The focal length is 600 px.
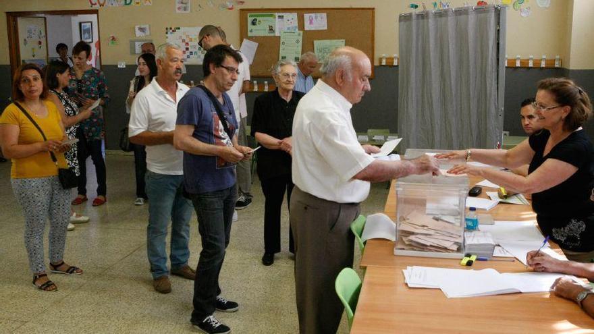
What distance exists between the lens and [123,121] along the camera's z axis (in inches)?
364

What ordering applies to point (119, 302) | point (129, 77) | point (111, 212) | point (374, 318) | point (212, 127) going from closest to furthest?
point (374, 318) → point (212, 127) → point (119, 302) → point (111, 212) → point (129, 77)

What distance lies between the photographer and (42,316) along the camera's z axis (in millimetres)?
3695

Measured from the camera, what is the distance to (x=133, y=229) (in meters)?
5.55

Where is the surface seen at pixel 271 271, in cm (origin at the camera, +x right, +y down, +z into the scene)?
(-19, 78, 446)

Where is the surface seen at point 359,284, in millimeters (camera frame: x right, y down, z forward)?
(256, 482, 2445)

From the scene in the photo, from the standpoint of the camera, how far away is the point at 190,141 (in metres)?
3.20

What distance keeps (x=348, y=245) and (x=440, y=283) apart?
2.12 ft

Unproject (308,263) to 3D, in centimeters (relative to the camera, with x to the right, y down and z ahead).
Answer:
(6, 45, 281)

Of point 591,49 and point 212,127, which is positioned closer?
point 212,127

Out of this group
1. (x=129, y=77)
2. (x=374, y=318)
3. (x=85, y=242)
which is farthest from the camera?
(x=129, y=77)

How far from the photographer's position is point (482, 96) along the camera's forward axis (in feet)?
16.9

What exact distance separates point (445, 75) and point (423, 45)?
0.34 meters

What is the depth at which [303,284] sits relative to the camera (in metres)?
2.85

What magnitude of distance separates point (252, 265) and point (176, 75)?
1.61m

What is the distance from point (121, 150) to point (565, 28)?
6549 mm

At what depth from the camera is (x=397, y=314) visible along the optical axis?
2035mm

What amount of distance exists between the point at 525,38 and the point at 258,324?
5.67m

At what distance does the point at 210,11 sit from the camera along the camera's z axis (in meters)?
8.54

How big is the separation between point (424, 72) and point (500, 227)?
2.65m

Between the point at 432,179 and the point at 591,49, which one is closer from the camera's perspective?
the point at 432,179

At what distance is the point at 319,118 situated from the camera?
8.46 feet

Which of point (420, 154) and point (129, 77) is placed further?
point (129, 77)
